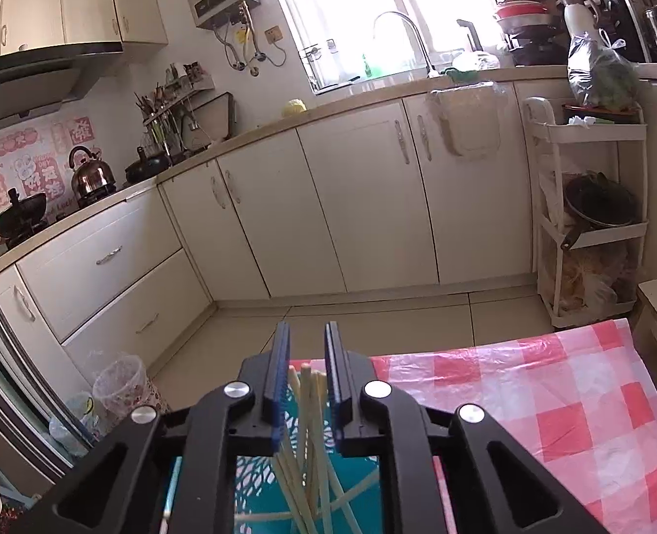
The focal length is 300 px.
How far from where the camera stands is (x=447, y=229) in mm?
979

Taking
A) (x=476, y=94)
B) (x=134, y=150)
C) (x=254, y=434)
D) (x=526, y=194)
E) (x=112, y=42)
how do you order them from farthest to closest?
1. (x=134, y=150)
2. (x=112, y=42)
3. (x=526, y=194)
4. (x=476, y=94)
5. (x=254, y=434)

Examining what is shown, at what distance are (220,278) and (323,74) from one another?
118.6 cm

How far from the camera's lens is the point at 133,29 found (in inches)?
42.09

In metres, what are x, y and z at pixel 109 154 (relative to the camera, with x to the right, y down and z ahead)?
(-1.346, -0.693, 1.418)

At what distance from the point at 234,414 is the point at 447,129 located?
2.958 feet

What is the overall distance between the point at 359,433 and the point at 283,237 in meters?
1.152

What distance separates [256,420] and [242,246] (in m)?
1.261

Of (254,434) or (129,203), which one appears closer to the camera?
(254,434)

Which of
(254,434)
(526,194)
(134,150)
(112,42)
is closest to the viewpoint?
(254,434)

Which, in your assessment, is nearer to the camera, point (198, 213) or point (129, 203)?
point (129, 203)

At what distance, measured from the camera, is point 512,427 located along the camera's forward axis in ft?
0.749

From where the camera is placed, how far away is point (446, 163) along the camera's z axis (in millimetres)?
869

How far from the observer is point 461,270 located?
1044 mm

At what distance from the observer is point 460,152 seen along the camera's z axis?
756mm

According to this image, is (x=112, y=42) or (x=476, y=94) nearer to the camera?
(x=476, y=94)

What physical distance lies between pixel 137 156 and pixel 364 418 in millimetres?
2090

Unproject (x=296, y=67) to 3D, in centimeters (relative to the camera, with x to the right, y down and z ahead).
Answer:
(-14.9, -103.1, 131.7)

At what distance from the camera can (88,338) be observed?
84.1cm

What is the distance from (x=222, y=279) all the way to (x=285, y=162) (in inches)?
27.30

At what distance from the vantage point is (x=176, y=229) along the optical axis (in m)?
1.330

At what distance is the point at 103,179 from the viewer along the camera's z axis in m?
1.123

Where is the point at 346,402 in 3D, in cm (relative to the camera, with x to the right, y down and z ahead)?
(0.6, 3.8, 7.9)
